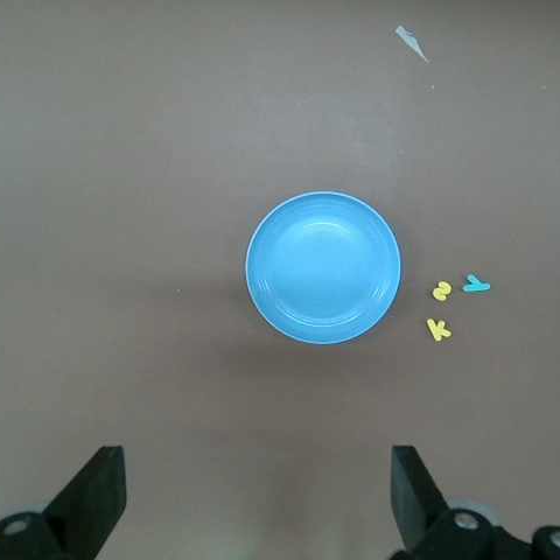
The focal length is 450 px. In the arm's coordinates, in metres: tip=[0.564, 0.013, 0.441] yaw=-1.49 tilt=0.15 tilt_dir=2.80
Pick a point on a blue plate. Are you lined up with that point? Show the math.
Blue plate: at (322, 259)
Where the gripper would land: (300, 258)
Error right in the image ≈ 0.029 m
Error up in the image ≈ -0.002 m
Image right, in the arm's axes = (cos(yaw), sin(yaw)) = (cos(-1.49), sin(-1.49)) = (0.081, -0.997)
Image up, in the arm's axes = (-sin(yaw), cos(yaw)) = (0.997, 0.081)
Move = error right * image right + error up * image up = 0.029 * (0.081, -0.997) + (-0.002) * (0.997, 0.081) = (0.000, -0.029) m
New position = tip + move = (0.564, 0.013) + (0.000, -0.029) = (0.564, -0.016) m
Length of the move = sqrt(0.000^2 + (-0.029)^2) = 0.029 m
Lined up (within 0.02 m)? 0.029 >= 0.02, so no
